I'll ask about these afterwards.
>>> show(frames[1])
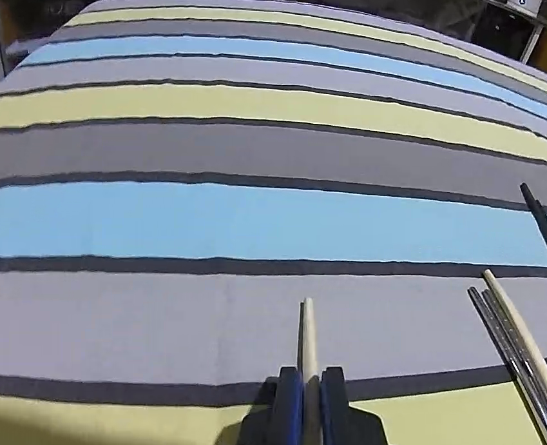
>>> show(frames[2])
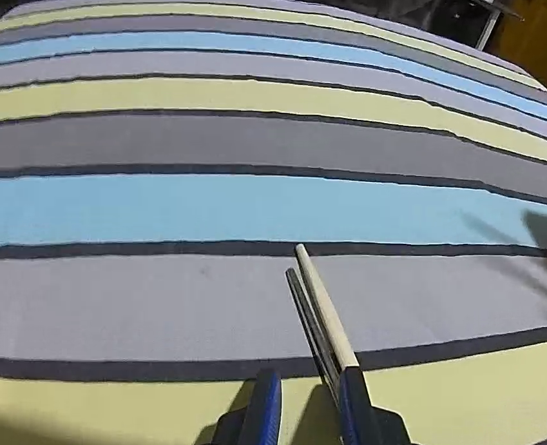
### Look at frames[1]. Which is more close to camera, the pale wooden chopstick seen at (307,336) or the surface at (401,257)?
pale wooden chopstick seen at (307,336)

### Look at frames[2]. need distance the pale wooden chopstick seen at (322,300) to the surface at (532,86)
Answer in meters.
0.525

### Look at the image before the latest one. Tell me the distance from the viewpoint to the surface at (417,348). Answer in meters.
0.136

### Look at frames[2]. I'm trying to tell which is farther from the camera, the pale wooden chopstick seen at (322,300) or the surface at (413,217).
surface at (413,217)

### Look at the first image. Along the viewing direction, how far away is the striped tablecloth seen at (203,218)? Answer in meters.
0.169

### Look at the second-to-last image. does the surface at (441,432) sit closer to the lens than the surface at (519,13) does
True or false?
true

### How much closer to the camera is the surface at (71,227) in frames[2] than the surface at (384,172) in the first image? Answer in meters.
0.052

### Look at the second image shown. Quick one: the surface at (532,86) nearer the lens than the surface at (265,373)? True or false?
false

